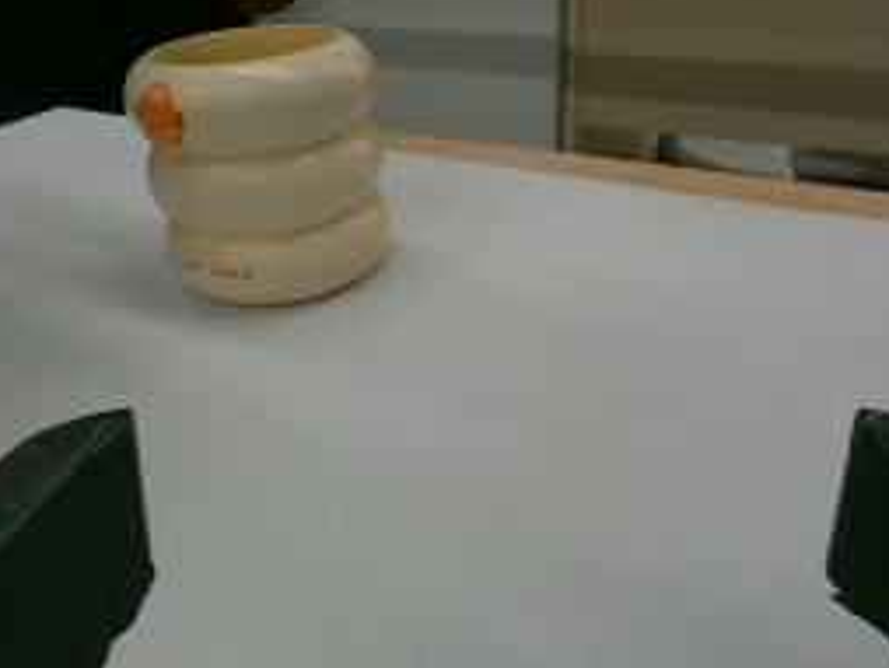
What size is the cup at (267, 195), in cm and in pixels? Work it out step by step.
Actual size ≈ 12.5 cm
Opposite edges: (240, 31), (286, 303)
Size in the image = √((286 − 240)² + (303 − 31)²) = 276 px
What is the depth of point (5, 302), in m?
0.355
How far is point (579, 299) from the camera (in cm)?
31.8
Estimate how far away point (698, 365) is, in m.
0.272
